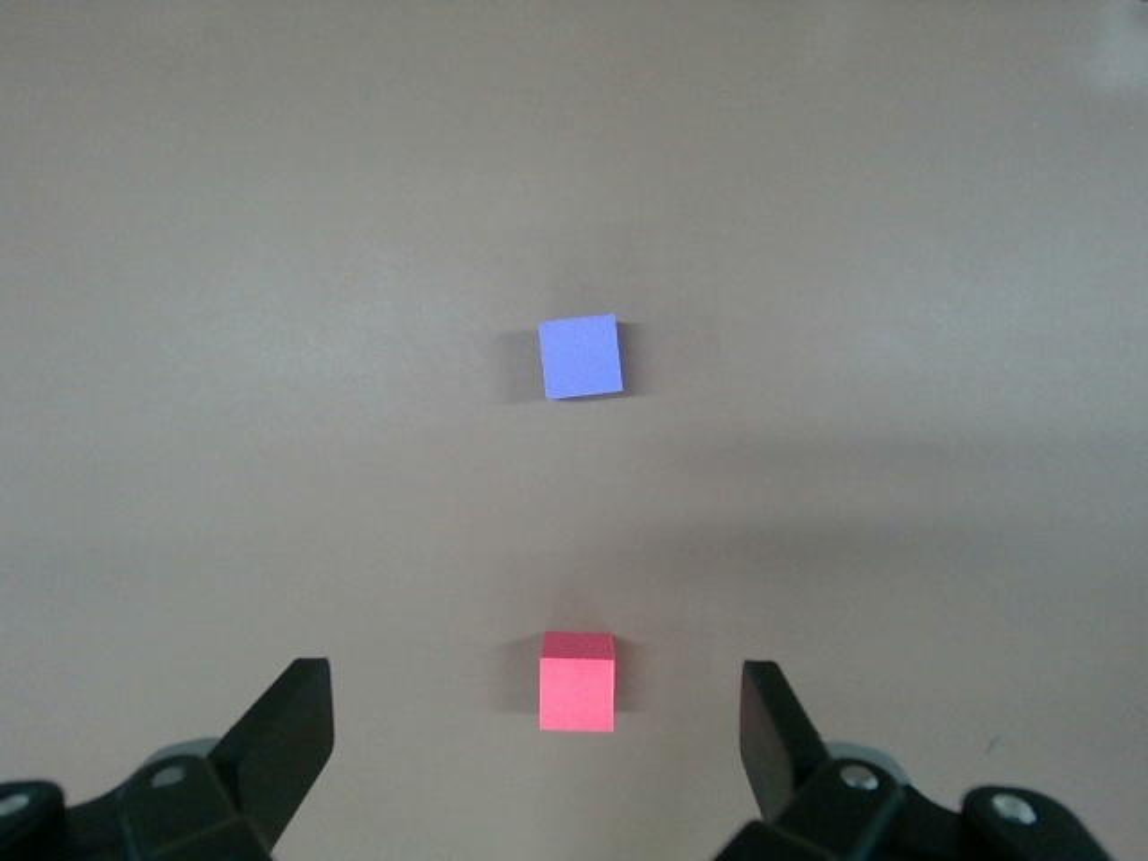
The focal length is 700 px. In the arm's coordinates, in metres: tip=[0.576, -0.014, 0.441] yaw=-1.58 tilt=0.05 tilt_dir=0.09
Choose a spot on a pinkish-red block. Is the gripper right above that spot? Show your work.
Pinkish-red block: at (576, 668)
Going straight down, the gripper lands at: (571, 489)
Offset right in the image: about 0.002 m
Offset up in the image: about -0.141 m
Image right, in the arm's axes = (cos(yaw), sin(yaw)) = (cos(-1.58), sin(-1.58)) = (-0.009, -1.000)
Image up, in the arm's axes = (-sin(yaw), cos(yaw)) = (1.000, -0.009)
Move = offset right * image right + offset up * image up = 0.002 * (-0.009, -1.000) + (-0.141) * (1.000, -0.009) = (-0.141, -0.001) m
Target = tip + move = (0.576, -0.014) + (-0.141, -0.001) = (0.435, -0.015) m
Length of the move = sqrt((-0.141)^2 + (-0.001)^2) = 0.141 m
Lined up (within 0.02 m)? 0.141 >= 0.02, so no
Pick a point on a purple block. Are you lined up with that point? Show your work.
Purple block: at (580, 345)
Going straight down, the gripper lands at: (571, 489)
Offset right in the image: about 0.010 m
Offset up in the image: about 0.119 m
Image right, in the arm's axes = (cos(yaw), sin(yaw)) = (cos(-1.58), sin(-1.58)) = (-0.009, -1.000)
Image up, in the arm's axes = (-sin(yaw), cos(yaw)) = (1.000, -0.009)
Move = offset right * image right + offset up * image up = 0.010 * (-0.009, -1.000) + 0.119 * (1.000, -0.009) = (0.119, -0.011) m
Target = tip + move = (0.576, -0.014) + (0.119, -0.011) = (0.695, -0.025) m
Length of the move = sqrt(0.119^2 + (-0.011)^2) = 0.120 m
Lined up (within 0.02 m)? 0.120 >= 0.02, so no
